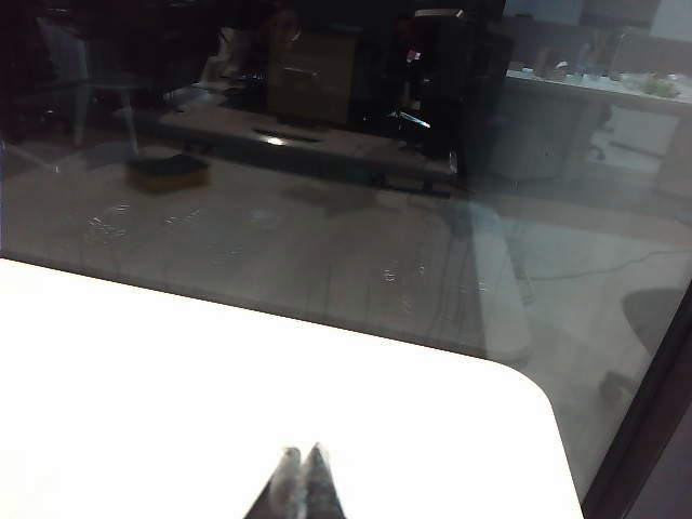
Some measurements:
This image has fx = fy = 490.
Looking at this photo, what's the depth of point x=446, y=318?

I'd estimate 19.1 inches.

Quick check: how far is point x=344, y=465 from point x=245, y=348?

About 5.7 inches.

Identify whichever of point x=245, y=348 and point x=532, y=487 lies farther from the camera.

Point x=245, y=348 is farther.

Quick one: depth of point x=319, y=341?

Close to 18.2 inches.

